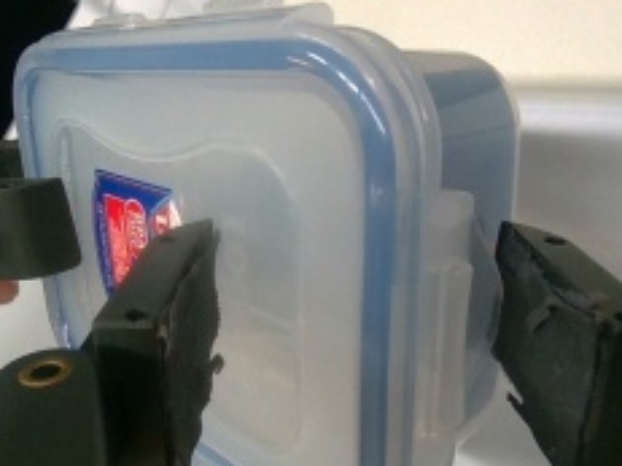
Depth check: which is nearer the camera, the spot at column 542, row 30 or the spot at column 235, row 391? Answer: That would be the spot at column 235, row 391.
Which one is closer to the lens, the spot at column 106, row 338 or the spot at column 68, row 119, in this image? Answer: The spot at column 106, row 338 is nearer the lens.
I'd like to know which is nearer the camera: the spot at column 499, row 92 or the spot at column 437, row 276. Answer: Looks like the spot at column 437, row 276.
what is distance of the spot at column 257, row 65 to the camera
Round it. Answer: It's 8 cm away.
